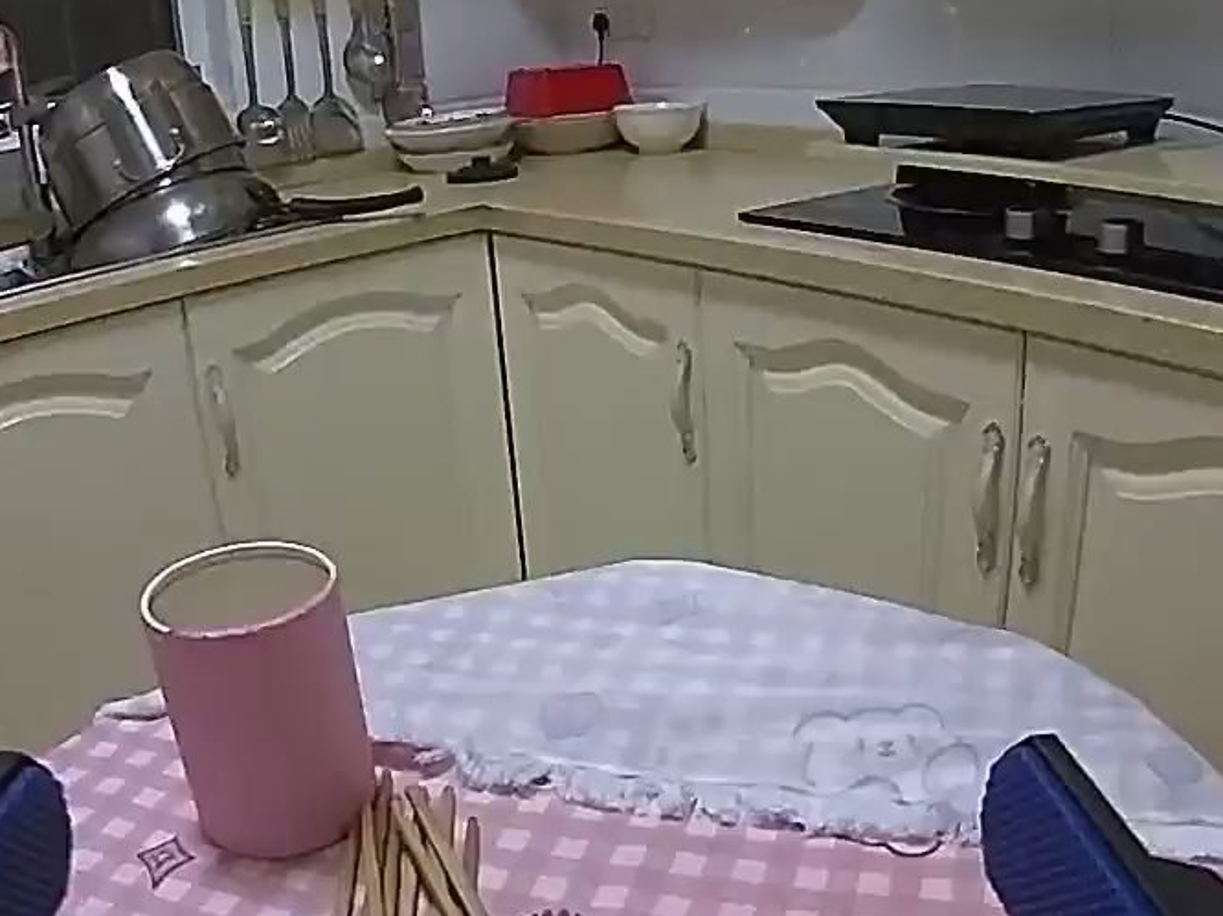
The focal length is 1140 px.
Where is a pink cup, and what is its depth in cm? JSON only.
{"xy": [302, 797], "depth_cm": 42.9}
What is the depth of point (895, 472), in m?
1.031
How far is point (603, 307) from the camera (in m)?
1.347
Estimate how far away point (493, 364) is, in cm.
155.7
